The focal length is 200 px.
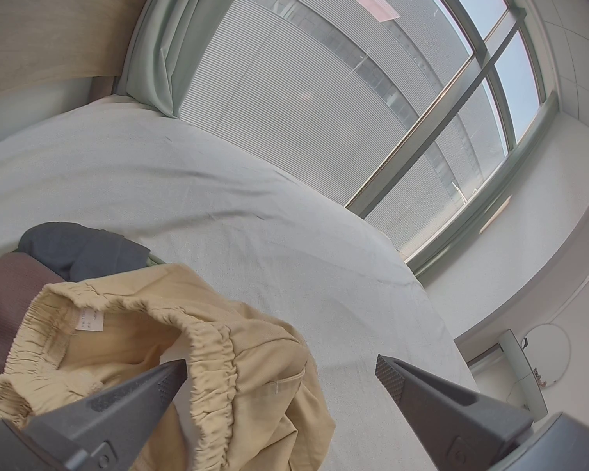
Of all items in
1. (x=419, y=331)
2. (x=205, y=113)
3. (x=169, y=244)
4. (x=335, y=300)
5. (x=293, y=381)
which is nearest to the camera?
(x=293, y=381)

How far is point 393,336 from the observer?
483 millimetres

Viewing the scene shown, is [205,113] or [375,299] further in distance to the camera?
[205,113]

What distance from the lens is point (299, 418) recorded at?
14.1 centimetres

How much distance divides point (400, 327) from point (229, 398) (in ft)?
2.061

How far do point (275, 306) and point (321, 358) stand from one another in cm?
11.6

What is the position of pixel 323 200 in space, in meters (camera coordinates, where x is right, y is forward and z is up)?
(0.161, 1.110, 0.192)

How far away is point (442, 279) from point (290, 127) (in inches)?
75.19

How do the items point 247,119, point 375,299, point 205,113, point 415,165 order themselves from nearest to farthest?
1. point 375,299
2. point 205,113
3. point 247,119
4. point 415,165

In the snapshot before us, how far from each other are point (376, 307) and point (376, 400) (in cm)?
29.0

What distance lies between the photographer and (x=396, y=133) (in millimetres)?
1245

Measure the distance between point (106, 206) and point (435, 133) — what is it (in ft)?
5.403

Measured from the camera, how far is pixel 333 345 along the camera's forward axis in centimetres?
33.0

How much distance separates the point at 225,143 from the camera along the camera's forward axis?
880mm

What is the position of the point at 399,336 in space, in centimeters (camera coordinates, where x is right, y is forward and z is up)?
(31.4, 50.8, -28.3)

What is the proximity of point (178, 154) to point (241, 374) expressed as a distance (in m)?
0.600

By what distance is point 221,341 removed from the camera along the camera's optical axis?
84mm

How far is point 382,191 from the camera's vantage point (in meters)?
1.350

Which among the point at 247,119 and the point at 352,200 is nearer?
the point at 247,119

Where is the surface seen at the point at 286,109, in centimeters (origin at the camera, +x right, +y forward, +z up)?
(-3.2, 101.3, 68.3)

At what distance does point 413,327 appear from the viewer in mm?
616

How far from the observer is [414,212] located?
5.246ft
